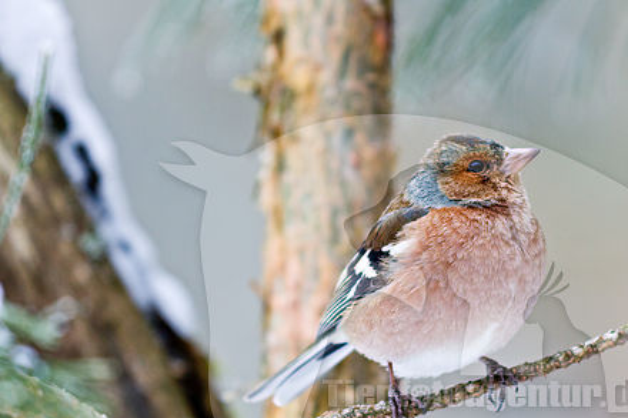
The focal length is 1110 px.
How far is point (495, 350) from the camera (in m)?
0.37
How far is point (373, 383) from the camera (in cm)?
41.6
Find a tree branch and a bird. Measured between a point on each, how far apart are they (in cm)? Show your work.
Tree branch: at (537, 368), depth ≈ 34.7 cm
Bird: at (433, 277), depth ≈ 36.5 cm
Offset across the image ≈ 4.4 cm
Depth offset = 36.5 - 34.7 = 1.8 cm
Straight-line distance = √(offset across the image² + depth offset²) = √(4.4² + 1.8²) = 4.8 cm
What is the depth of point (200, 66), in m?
0.44
